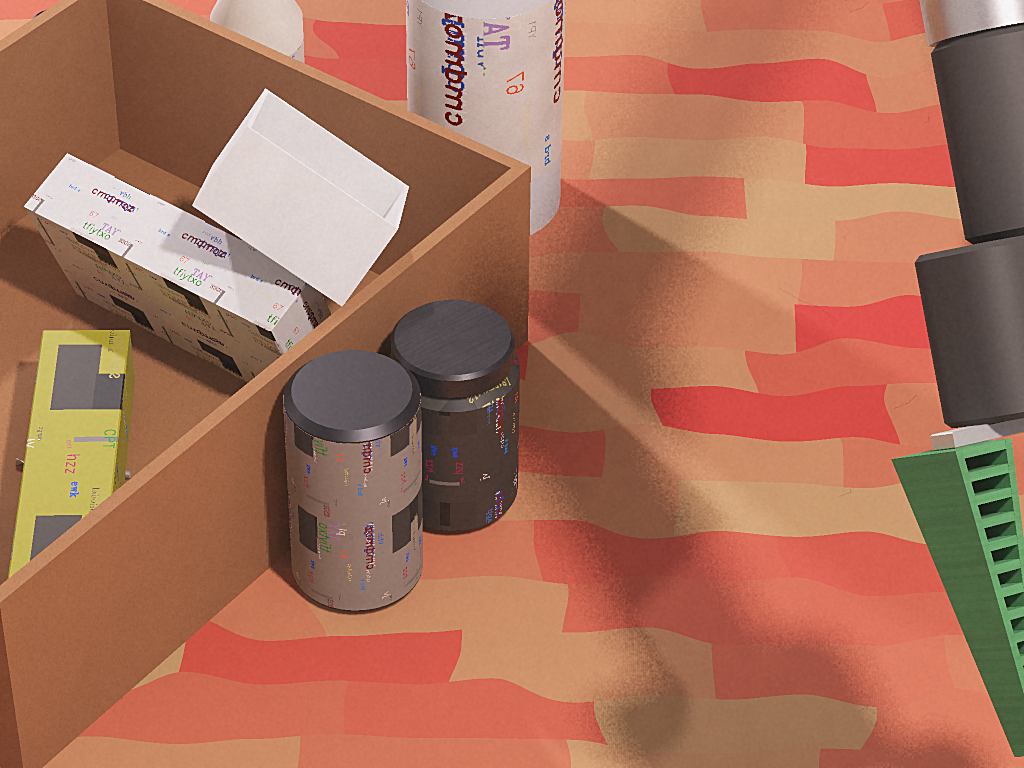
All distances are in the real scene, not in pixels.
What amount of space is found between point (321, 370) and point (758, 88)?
48.7 centimetres

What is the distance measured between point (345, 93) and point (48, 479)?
0.908 feet

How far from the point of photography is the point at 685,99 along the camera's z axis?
6.017 ft

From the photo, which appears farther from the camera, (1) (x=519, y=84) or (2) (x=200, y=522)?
(1) (x=519, y=84)

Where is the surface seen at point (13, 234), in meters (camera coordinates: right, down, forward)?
(-0.284, -0.085, 1.724)

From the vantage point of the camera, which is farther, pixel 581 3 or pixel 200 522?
pixel 581 3

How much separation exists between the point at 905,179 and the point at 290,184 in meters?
0.430

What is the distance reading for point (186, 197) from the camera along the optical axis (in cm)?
175.1

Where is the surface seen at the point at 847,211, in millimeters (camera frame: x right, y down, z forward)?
(194, -100, 1753)

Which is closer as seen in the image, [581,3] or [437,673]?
[437,673]

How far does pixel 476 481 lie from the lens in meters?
1.522

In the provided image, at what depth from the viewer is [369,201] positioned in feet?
5.258

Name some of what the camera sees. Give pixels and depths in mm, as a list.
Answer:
- bin [302, 199]: 1519 mm
- can [354, 479]: 1442 mm

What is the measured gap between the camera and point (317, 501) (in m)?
1.457

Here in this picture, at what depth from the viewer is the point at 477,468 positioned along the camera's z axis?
1.517 metres

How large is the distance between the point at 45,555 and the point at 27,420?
253 mm

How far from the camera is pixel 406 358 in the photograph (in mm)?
1488

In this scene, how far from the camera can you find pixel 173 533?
1439mm
